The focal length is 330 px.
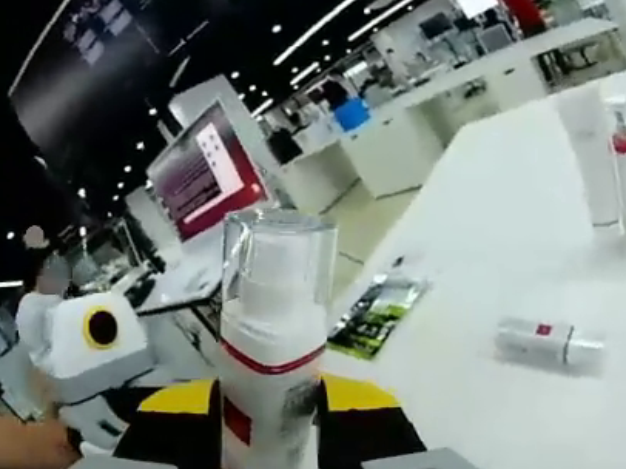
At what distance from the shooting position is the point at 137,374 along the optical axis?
0.181m

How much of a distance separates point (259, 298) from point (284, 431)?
5.0cm

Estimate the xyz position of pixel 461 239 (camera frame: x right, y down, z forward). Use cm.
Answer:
(25.0, 0.8, 50.6)

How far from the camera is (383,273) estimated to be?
1.841 feet

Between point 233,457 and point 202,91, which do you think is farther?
point 202,91

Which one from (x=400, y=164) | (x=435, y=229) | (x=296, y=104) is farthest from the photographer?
(x=296, y=104)

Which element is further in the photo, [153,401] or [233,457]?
[233,457]

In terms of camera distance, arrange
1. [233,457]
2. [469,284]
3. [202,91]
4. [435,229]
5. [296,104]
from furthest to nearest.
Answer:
[296,104], [202,91], [435,229], [469,284], [233,457]

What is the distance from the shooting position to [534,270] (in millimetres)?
344

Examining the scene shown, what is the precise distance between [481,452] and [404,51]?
609.9cm

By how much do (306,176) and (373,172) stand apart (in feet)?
3.380

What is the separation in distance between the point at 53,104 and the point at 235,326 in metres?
0.815

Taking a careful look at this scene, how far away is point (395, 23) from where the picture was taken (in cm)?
483.0

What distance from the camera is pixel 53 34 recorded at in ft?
1.509

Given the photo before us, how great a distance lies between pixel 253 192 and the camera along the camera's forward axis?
2.007 ft

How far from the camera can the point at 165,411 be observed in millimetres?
74

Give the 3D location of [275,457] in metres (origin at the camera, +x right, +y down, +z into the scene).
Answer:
(-0.011, 0.079, 0.095)

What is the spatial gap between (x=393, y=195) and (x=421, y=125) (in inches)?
29.00

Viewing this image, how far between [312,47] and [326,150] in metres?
2.461

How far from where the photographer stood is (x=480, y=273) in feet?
1.346

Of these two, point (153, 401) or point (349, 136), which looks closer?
point (153, 401)

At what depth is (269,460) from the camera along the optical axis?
0.095 m

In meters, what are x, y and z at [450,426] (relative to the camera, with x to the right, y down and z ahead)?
(0.134, 0.174, 0.245)
